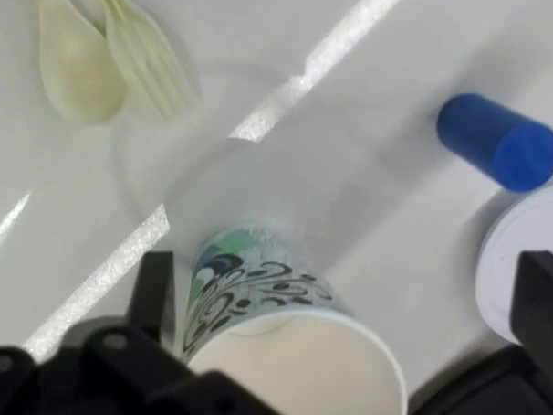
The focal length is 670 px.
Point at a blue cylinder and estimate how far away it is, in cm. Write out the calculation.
Position in the image: (497, 141)
Edges: (482, 173), (511, 109)
Apparent span = sqrt((511 - 482)^2 + (173 - 109)^2) = 70 px
True span ≈ 2.9 cm
Depth = focal length * true span / apparent span = 670 * 2.9 / 70 = 27.8 cm
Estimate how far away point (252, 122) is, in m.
0.320
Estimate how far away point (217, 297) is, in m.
0.257
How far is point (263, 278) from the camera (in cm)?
25.9
